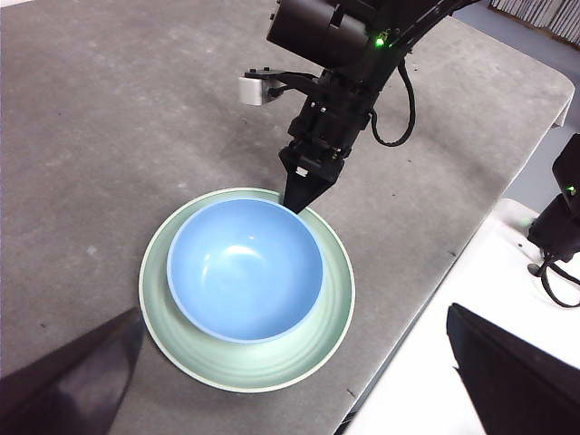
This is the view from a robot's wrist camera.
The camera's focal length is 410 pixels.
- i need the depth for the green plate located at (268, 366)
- 367 mm
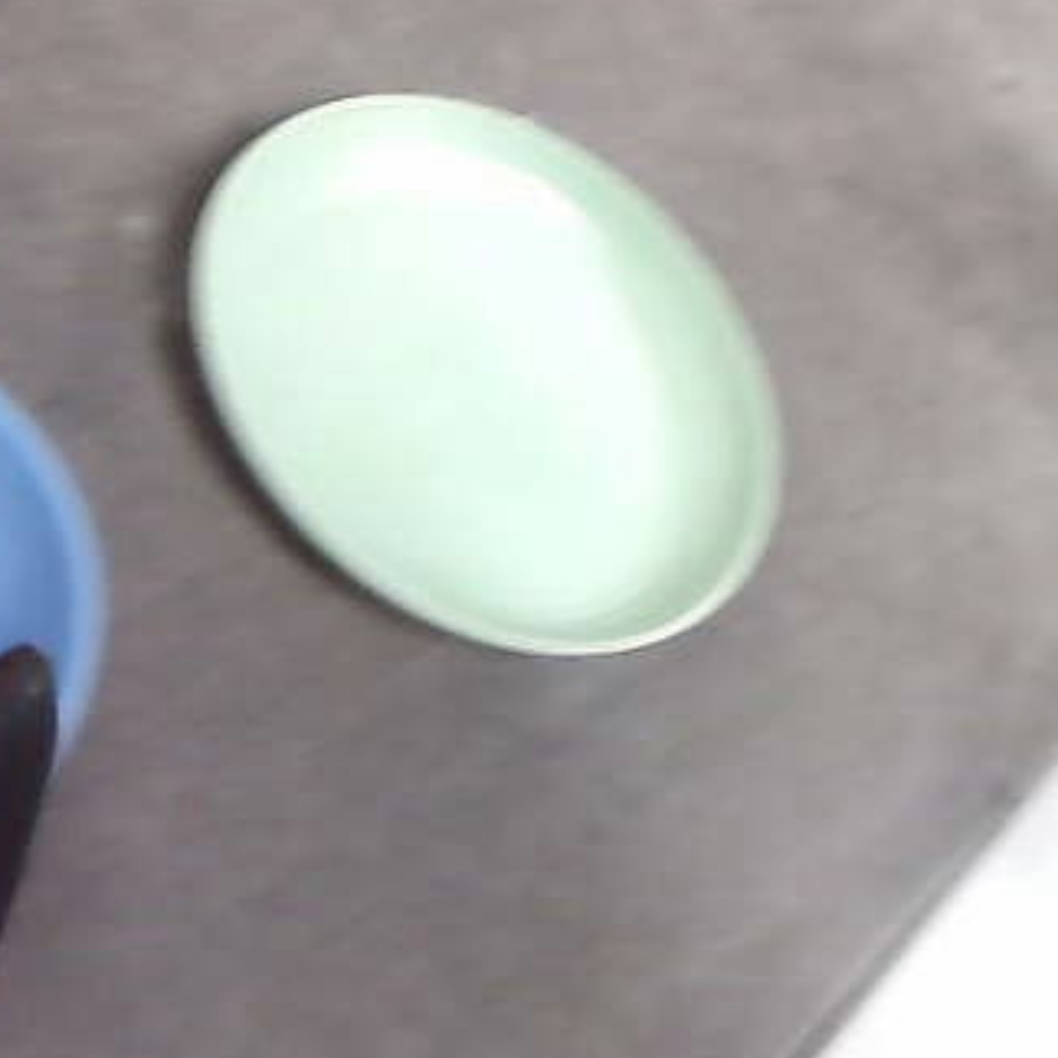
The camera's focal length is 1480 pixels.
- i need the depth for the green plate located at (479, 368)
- 483 mm
